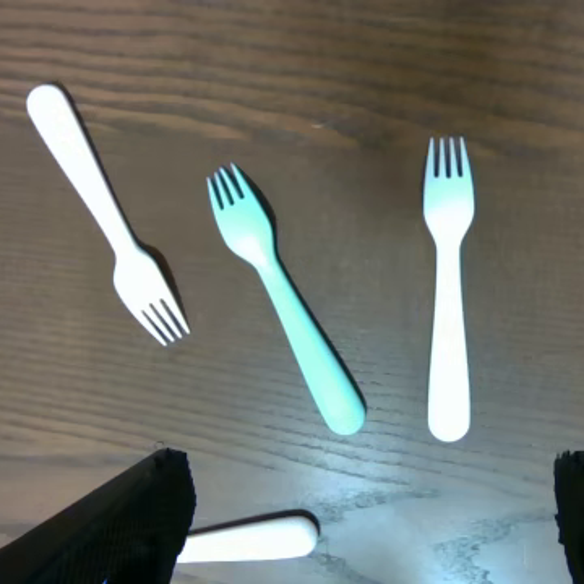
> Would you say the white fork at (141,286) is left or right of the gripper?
left
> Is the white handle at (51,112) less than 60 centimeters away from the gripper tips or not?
Yes.
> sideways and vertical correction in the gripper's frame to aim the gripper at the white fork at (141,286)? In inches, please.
4.8 to the left, 2.0 down
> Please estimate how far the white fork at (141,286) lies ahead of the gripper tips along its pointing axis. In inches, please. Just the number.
7.3
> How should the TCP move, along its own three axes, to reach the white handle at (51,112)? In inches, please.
6.9 to the left, 1.4 up, 9.2 forward
